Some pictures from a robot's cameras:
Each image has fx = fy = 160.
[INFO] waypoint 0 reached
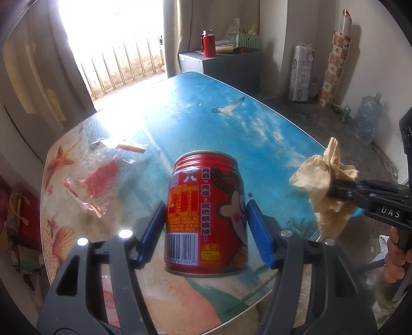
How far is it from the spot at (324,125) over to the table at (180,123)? distance from the spot at (324,125) to the table at (180,123) is roughly 1249 mm
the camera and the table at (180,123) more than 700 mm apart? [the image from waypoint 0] nope
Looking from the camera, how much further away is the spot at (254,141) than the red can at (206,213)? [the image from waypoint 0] The depth of the spot at (254,141) exceeds that of the red can at (206,213) by 179 mm.
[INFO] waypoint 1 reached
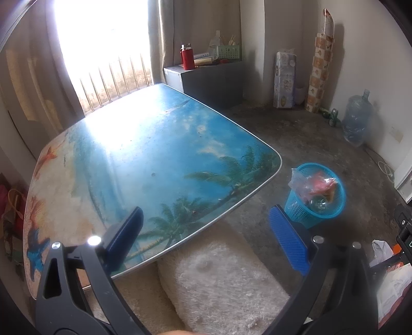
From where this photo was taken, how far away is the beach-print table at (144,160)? The estimated depth of the beach-print table at (144,160) from the camera is 272 mm.
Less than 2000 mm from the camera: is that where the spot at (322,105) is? yep
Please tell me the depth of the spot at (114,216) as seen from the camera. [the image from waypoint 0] In camera coordinates, the spot at (114,216) has a depth of 199 mm.
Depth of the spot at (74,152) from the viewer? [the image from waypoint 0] The distance from the camera to the spot at (74,152) is 294 mm.
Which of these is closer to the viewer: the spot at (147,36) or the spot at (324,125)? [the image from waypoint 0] For the spot at (147,36) versus the spot at (324,125), closer to the camera is the spot at (324,125).
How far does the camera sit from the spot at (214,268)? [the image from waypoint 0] Relative to the camera, the spot at (214,268) sits at a depth of 79 mm.
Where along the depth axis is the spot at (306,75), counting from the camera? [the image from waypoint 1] The spot at (306,75) appears at a camera distance of 1161 mm.
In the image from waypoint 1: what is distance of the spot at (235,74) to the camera Looking through the camera, the spot at (235,74) is about 1121 mm away.
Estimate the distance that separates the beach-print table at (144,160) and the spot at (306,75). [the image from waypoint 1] The distance of the beach-print table at (144,160) from the spot at (306,75) is about 1661 mm.
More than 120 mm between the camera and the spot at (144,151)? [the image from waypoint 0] yep
